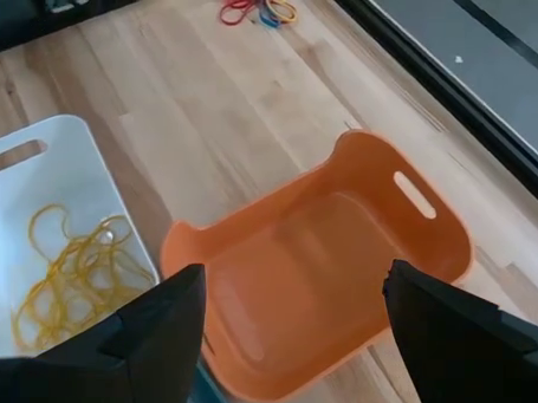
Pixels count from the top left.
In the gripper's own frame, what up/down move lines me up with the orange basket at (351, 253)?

Down: 10.3 centimetres.

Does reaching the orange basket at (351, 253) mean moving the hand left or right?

Right.

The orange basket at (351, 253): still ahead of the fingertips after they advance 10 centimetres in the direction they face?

Yes.

